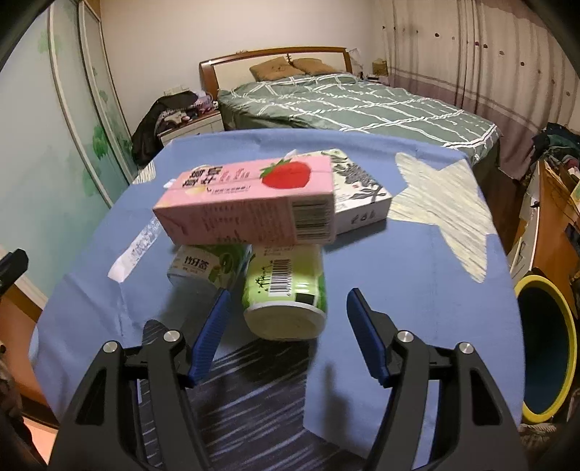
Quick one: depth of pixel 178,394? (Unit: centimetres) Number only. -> 4.7
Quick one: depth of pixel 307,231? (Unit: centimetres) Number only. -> 12.9
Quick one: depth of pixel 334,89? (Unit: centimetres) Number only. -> 160.4
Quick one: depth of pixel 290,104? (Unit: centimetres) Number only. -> 126.5
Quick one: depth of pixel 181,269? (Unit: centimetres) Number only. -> 14.9
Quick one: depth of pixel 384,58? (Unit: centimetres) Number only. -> 223.9
